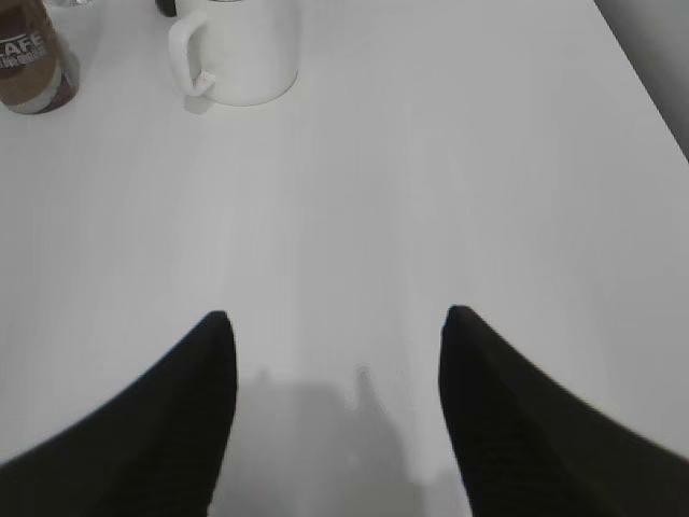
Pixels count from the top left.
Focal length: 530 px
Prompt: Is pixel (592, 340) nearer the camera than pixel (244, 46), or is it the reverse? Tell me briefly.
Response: pixel (592, 340)

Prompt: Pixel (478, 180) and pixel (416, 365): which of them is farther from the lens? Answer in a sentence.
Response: Pixel (478, 180) is deeper.

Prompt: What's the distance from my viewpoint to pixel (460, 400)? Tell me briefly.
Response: Depth: 4.2 inches.

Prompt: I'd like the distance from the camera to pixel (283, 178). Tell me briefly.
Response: Close to 14.4 inches.

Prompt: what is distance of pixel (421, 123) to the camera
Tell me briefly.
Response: Looks like 15.8 inches.

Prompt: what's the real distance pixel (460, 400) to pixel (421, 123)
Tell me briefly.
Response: 12.6 inches

